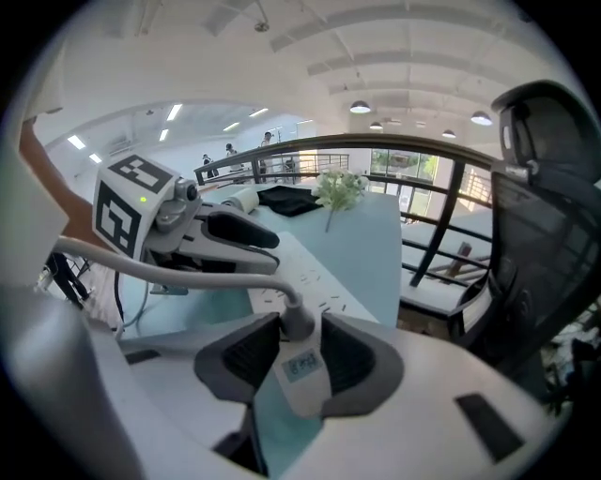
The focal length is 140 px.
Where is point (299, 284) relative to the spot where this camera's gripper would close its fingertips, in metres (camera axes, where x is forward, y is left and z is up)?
(0.040, -0.004, 0.006)

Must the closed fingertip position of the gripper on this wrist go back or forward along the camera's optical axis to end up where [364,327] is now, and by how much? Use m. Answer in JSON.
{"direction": "back", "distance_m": 0.033}

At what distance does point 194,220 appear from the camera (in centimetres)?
13.3

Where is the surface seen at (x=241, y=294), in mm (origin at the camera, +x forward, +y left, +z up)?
(165, 76, -69)

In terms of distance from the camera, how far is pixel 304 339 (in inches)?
4.11

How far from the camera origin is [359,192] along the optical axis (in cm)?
44.6

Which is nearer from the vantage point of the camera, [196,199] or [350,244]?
[196,199]

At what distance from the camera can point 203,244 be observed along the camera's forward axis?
120mm

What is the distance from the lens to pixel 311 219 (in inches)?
13.84

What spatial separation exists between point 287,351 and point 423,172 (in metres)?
7.051

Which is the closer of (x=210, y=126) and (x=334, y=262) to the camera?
(x=334, y=262)

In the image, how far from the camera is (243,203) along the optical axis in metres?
0.367

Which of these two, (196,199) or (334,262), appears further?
(334,262)

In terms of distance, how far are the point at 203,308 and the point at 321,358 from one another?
0.494 feet

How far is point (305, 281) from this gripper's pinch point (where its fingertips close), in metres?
0.045

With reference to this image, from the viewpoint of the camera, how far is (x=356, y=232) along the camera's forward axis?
0.285 metres

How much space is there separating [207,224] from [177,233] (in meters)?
0.036

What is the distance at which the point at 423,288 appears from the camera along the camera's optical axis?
832 mm

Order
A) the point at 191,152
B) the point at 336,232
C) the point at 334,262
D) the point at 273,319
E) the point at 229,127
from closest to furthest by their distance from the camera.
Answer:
the point at 273,319 → the point at 334,262 → the point at 336,232 → the point at 191,152 → the point at 229,127

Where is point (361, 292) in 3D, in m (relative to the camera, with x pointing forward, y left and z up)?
(0.164, -0.074, -0.065)

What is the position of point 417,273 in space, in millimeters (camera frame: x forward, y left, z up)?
(793, -781, -225)

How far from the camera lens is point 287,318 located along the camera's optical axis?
9.7 centimetres

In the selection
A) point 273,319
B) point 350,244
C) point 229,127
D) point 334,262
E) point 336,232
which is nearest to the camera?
point 273,319

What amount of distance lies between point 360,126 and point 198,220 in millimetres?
6621

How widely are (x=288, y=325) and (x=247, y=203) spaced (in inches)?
14.33

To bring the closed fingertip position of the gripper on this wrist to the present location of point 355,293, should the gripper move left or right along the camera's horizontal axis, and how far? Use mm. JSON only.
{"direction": "right", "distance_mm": 73}

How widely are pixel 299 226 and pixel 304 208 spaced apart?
0.095m
